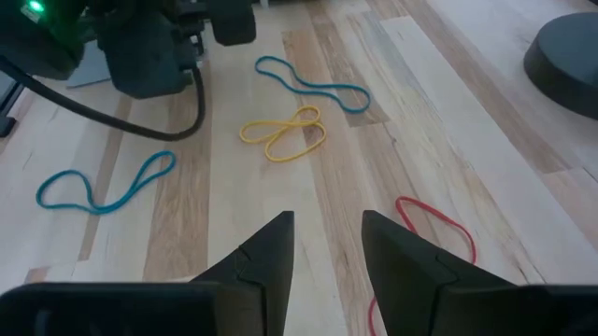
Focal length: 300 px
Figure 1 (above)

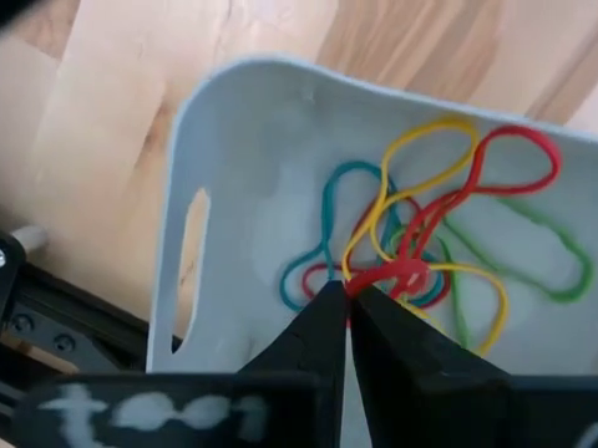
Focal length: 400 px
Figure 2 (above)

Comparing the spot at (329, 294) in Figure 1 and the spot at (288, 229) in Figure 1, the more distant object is the spot at (329, 294) in Figure 1.
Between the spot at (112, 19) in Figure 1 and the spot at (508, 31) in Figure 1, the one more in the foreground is the spot at (112, 19) in Figure 1.
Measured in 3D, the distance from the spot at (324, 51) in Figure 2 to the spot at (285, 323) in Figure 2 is 12.4 cm.
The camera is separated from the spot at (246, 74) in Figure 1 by 34.8 cm.
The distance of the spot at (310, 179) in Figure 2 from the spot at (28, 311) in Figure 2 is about 13.8 cm.
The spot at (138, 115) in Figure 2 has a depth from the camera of 17.4 cm.
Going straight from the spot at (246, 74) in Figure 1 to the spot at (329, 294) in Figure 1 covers 25.7 cm.
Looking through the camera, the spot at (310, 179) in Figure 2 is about 17.5 cm away.
